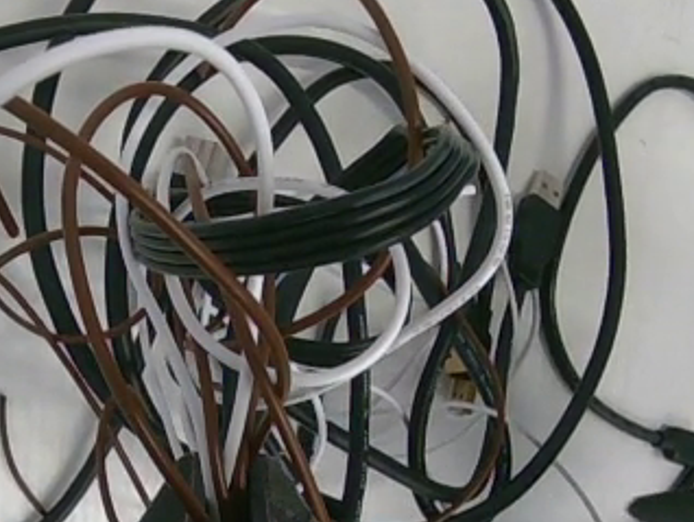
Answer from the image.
### Please report the distance between the lens and the spot at (x=302, y=226).
Its depth is about 12.5 centimetres.

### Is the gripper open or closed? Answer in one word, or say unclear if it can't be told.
Unclear

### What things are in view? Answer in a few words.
Tangled black, white and brown cables, USB plugs, pale surface

### Find the depth of pixel (x=679, y=409).
It's roughly 39.3 centimetres from the lens.

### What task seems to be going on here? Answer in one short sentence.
The robot seems to be picking or sorting items from a tangled pile.

